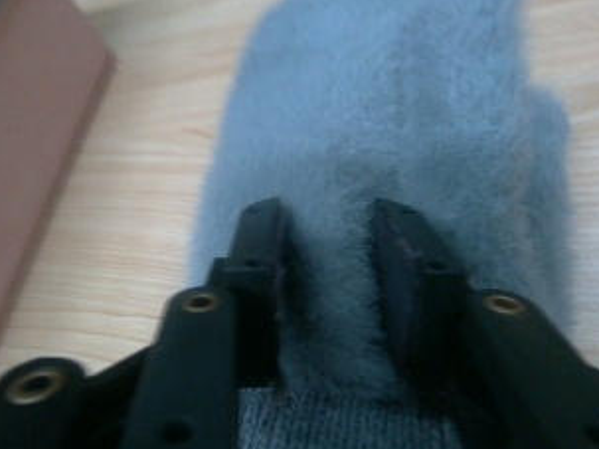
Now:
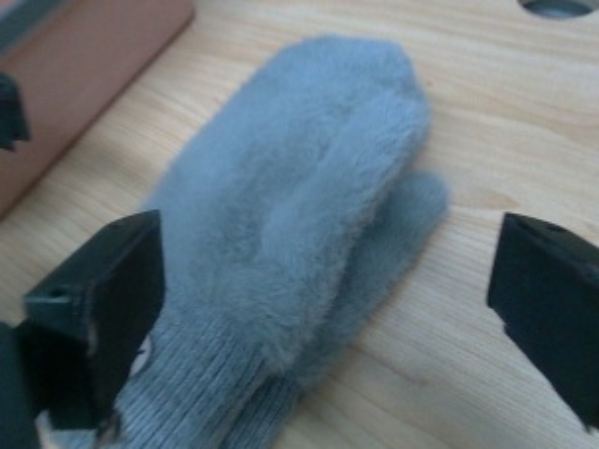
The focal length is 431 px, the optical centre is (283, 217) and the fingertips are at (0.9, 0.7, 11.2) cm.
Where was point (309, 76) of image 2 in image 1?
[331, 24]
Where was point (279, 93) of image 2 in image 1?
[309, 59]
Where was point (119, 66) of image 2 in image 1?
[51, 140]
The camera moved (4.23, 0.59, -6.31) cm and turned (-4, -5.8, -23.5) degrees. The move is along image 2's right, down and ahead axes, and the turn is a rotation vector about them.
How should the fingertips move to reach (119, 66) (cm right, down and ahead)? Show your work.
In image 1: (51, 140)
Lens distortion: small
With the camera's turn undone = (51, 140) rotated by (4, 5.8, 23.5) degrees = (153, 37)
Parallax in x = 153 - 119 = 34 px
Pixels from centre = 153 - 283 = -130 px
Depth = (focal length * move right - pixels from centre * move ahead) / parallax = (431 * 4.23 - (-130) * (-6.31)) / 34 = (1823.13 - 820.3) / 34 = 1002.83 / 34 = 29.5 cm
Right of the camera ~ -11.3 cm
Down from the camera ~ -10.4 cm
From the fingertips = (right, down, depth) - fingertips = (-11.3, -10.4, 29.5) - (0.9, 0.7, 11.2) = (-12.2, -11.1, 18.3) cm
Between the fingers? no
